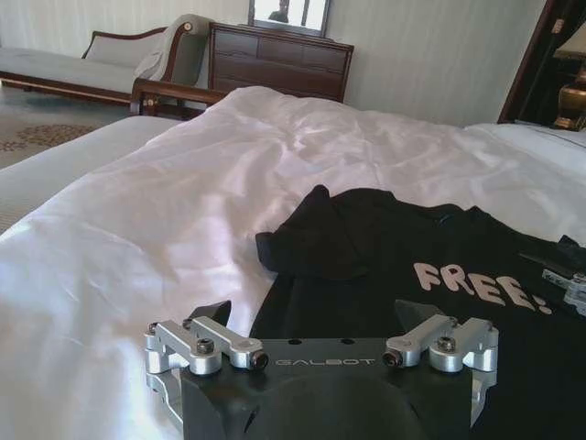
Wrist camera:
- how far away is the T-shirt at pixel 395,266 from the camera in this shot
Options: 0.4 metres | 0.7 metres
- 0.4 metres
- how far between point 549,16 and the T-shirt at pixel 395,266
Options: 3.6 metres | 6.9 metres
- 3.6 metres
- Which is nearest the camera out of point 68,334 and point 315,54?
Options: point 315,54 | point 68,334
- point 68,334
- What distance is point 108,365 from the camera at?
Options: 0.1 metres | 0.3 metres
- 0.3 metres
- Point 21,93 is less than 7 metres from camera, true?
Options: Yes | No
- Yes
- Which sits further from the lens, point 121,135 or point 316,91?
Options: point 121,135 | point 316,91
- point 316,91
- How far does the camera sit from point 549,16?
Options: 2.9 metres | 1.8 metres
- 2.9 metres
